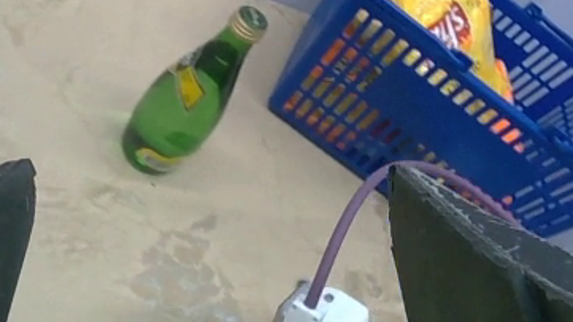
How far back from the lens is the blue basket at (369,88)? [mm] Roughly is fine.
About 648 mm.
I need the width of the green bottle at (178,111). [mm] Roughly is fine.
Something like 56 mm.
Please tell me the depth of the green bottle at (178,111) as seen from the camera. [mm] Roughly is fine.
Depth: 506 mm.
